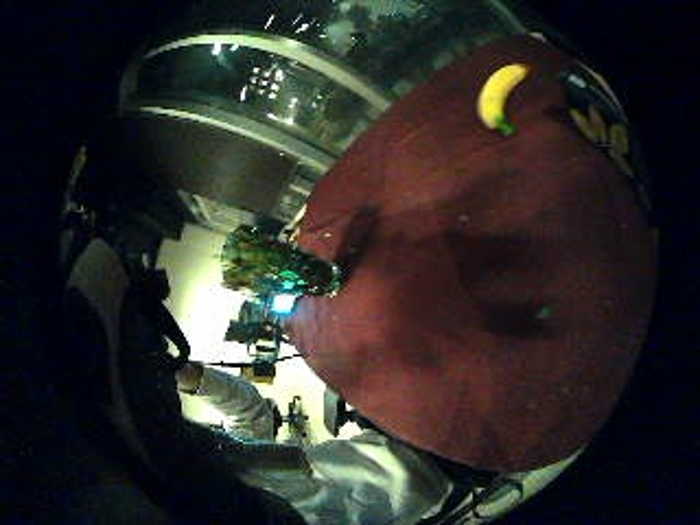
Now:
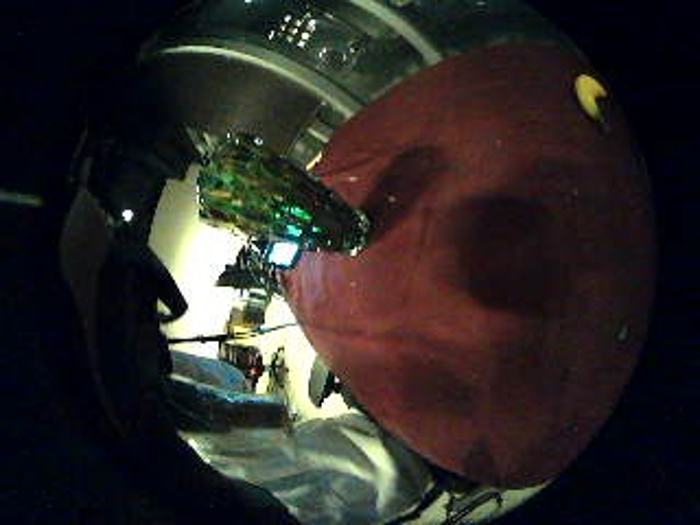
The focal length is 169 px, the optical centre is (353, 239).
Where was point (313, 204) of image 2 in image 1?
[297, 266]
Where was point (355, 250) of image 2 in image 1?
[334, 292]
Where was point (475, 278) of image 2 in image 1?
[406, 297]
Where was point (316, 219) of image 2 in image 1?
[302, 275]
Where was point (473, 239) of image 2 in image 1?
[402, 271]
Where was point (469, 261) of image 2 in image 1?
[401, 286]
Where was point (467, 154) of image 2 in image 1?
[397, 208]
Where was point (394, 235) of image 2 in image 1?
[358, 276]
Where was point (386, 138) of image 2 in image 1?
[348, 198]
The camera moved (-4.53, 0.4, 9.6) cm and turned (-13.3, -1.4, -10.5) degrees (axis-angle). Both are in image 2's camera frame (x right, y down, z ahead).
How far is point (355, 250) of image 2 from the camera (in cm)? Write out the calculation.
Same point in image 1: (334, 292)
Lens distortion: small
Without the rotation = (334, 292) rotated by (13.3, 1.4, 10.5) degrees = (333, 248)
Shift in x = 333 - 355 = -22 px
Pixels from centre = 333 - 353 = -20 px
Depth = (focal length * move right - pixels from centre * move ahead) / shift = (169 * (-4.53) - (-20) * 9.6) / (-22) = (-765.57 - (-192)) / (-22) = -573.57 / (-22) = 26.1 cm
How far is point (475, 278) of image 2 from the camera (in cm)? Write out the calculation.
Same point in image 1: (406, 297)
Lens distortion: too large to triangulate
Depth by eye ~ 13.1 cm
